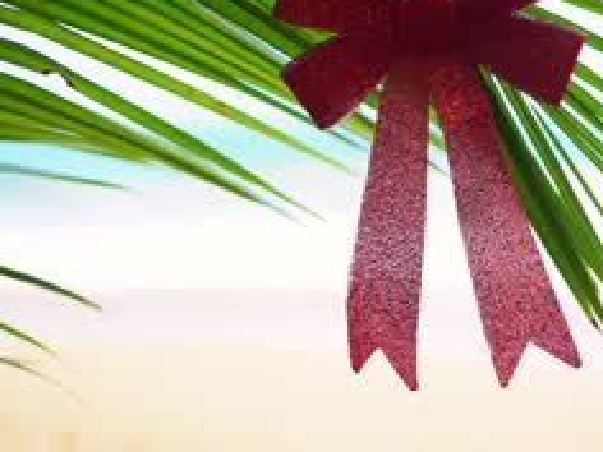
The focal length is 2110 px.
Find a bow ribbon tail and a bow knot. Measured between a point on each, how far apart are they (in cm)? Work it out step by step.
Bow ribbon tail: at (496, 228), depth ≈ 82.1 cm
Bow knot: at (427, 24), depth ≈ 82.5 cm
Offset in the image plane ≈ 8.4 cm
Depth offset = 82.5 - 82.1 = 0.4 cm
Distance = √(offset in the image plane² + depth offset²) = √(8.4² + 0.4²) = 8.4 cm
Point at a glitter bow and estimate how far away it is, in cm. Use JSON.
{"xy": [468, 128], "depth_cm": 82.8}
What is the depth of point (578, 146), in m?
0.995
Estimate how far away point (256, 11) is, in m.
1.013
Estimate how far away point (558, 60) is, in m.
0.818
